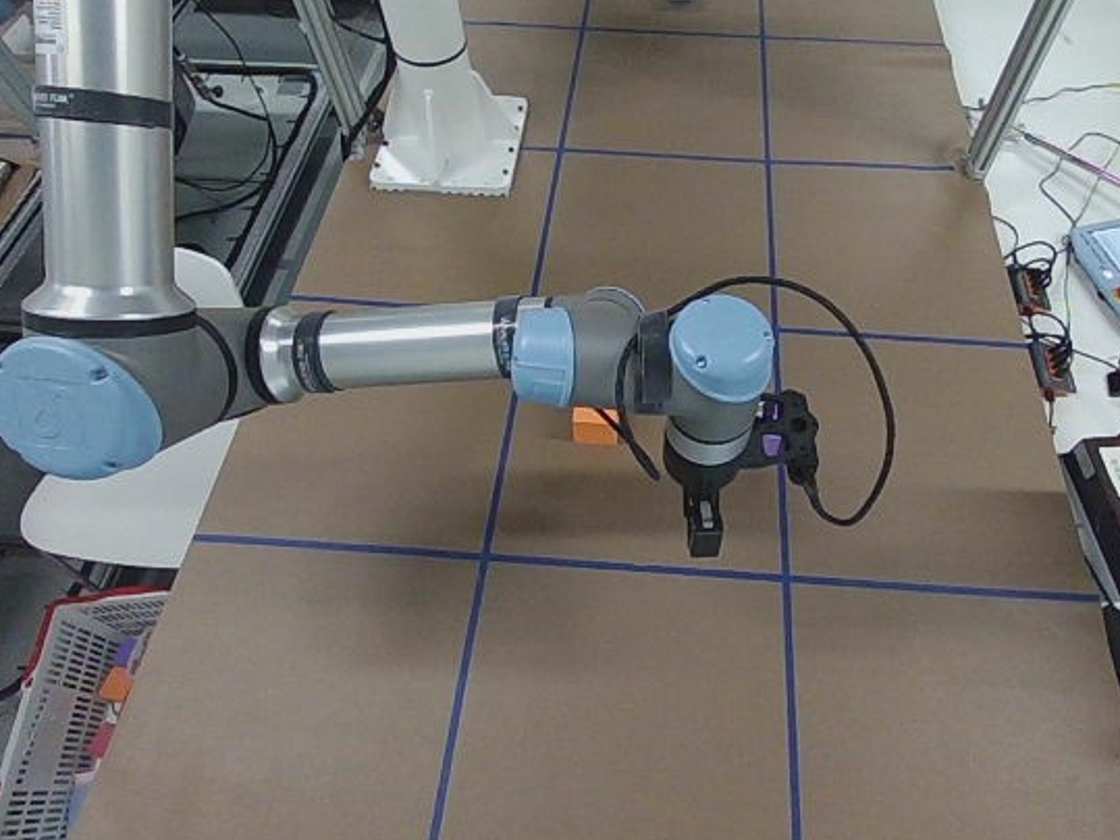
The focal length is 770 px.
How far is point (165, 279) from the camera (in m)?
0.608
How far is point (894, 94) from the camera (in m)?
1.581
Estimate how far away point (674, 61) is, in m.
1.642
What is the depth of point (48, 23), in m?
0.534
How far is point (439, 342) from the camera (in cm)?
69.9
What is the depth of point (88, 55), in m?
0.539
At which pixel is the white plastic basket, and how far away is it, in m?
(61, 710), 1.566 m
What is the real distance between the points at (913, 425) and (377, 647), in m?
0.799
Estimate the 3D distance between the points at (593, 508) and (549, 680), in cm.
22.7
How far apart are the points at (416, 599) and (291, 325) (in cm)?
44.3
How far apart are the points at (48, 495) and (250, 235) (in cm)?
102.6
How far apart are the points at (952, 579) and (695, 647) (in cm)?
35.2
